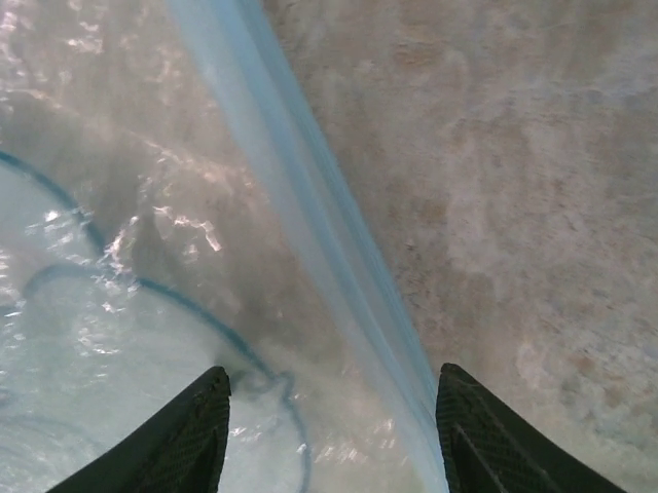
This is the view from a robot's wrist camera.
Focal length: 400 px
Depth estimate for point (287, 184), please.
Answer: 90 mm
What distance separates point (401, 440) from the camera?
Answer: 124 mm
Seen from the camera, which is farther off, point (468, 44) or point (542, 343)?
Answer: point (542, 343)
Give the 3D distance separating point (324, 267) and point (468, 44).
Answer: 57 mm
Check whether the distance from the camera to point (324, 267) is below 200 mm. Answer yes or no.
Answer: yes
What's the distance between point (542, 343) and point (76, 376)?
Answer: 130 mm
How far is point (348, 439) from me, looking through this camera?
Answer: 124 mm
